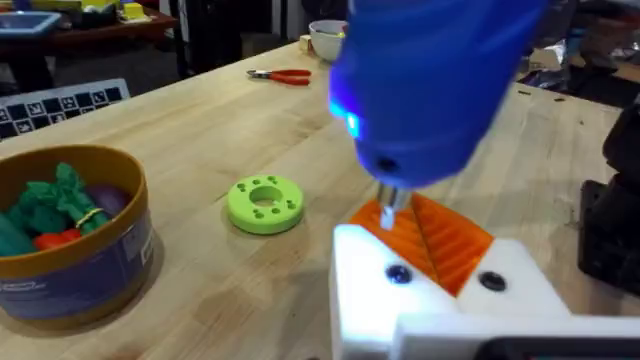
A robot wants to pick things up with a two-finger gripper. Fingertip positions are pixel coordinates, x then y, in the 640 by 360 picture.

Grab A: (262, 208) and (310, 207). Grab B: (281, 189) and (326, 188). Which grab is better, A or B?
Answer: A

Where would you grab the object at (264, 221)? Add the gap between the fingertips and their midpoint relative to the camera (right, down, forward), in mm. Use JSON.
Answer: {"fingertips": [[221, 219], [300, 229]], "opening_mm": 88, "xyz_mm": [-62, 45, 398]}

